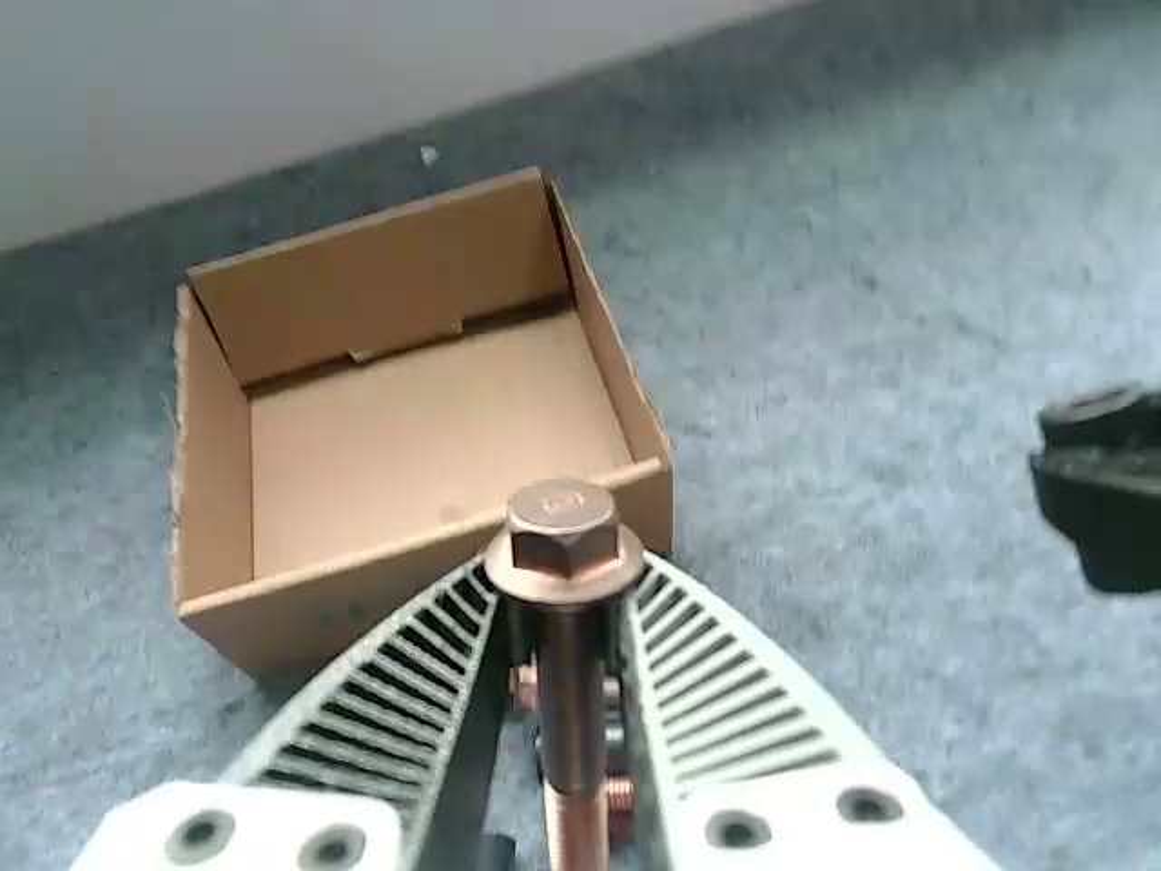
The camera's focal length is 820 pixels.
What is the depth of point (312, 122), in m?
0.438
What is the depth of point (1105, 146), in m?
0.379
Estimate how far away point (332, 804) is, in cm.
7.5
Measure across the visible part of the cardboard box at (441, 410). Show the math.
Physical size ≈ 15.6 cm
Opposite edges: (173, 490), (627, 355)
Size in the image = √((627 - 173)² + (490 - 355)²) = 474 px
